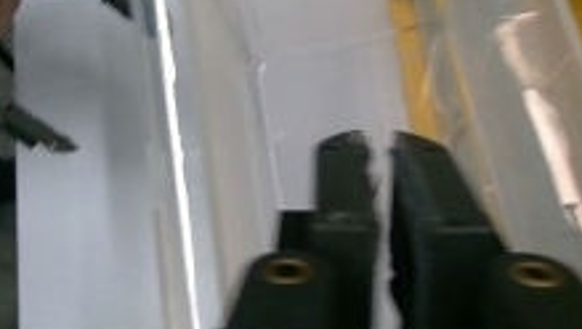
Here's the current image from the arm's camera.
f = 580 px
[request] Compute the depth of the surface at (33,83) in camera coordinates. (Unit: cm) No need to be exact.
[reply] The surface at (33,83) sits about 43 cm away.
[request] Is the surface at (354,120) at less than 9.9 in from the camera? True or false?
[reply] false
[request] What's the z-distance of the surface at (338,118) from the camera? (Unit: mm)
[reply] Around 413 mm.
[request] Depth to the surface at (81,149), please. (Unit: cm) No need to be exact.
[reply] About 42 cm from the camera.
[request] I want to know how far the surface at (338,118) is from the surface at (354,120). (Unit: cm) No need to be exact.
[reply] I get 1 cm.
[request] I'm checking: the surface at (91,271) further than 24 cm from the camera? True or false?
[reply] true
